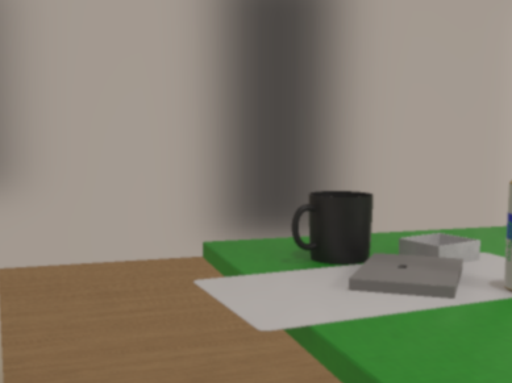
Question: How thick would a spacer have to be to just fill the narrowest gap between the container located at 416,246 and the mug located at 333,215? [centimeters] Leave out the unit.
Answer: 4.3

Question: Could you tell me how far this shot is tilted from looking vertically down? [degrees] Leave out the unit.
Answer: 84

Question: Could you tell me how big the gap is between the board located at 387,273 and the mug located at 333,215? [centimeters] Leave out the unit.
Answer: 1.3

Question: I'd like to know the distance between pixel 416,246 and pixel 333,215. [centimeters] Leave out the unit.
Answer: 13.3

